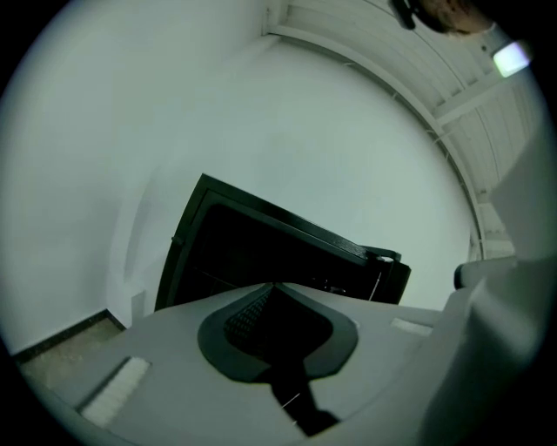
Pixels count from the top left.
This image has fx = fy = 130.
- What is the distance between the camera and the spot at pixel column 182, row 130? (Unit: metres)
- About 0.527 m
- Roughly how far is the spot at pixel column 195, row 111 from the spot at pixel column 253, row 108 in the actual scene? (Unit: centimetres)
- About 33.5 cm
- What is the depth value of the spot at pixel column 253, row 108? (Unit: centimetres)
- About 60.1 cm
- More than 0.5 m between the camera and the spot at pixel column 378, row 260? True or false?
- False
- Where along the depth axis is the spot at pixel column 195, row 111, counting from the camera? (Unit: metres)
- About 0.537 m
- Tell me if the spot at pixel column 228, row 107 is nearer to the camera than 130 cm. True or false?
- True
